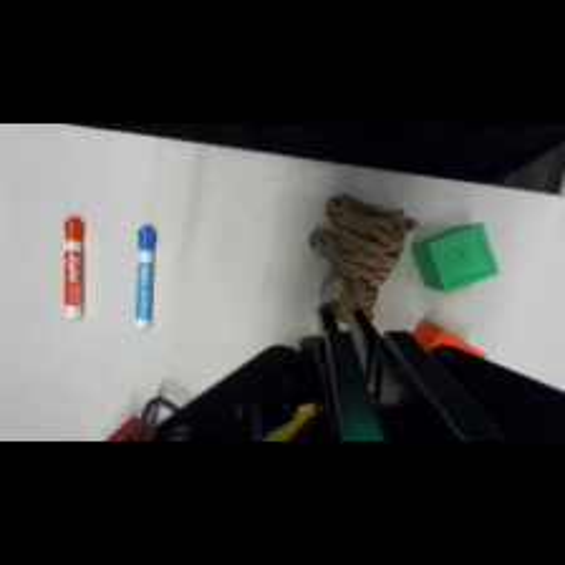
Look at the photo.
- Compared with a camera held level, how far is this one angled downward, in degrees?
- 84°
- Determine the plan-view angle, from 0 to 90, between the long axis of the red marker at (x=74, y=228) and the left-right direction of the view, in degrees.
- 87°
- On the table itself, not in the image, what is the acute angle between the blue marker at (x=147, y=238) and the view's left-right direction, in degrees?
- 85°
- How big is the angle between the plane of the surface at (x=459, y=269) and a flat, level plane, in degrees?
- 3°
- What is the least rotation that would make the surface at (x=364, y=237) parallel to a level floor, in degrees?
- 25°
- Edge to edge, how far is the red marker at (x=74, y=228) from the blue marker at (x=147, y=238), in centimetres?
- 7.3 centimetres
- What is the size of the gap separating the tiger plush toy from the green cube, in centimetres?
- 2.0 centimetres
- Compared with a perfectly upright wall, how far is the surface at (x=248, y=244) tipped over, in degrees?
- 90°
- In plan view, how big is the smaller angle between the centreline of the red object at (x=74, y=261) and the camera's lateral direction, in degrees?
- 86°
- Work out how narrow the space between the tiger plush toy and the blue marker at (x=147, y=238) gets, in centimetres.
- 18.8 centimetres
